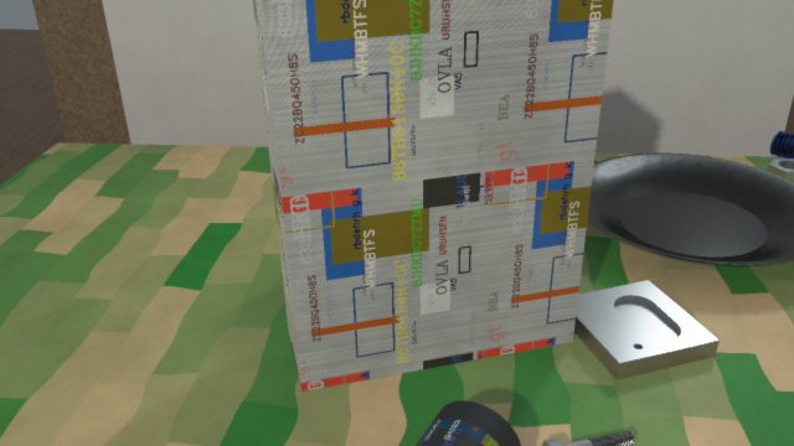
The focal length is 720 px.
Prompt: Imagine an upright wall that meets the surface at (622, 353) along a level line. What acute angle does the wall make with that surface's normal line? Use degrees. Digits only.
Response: 1

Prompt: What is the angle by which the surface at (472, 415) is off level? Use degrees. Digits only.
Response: 0

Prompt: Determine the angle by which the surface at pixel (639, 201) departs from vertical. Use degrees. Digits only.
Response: 88

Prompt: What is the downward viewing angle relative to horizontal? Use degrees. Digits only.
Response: 28

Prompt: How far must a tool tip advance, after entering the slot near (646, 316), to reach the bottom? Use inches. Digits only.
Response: 0.2

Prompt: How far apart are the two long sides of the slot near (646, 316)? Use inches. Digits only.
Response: 1.2

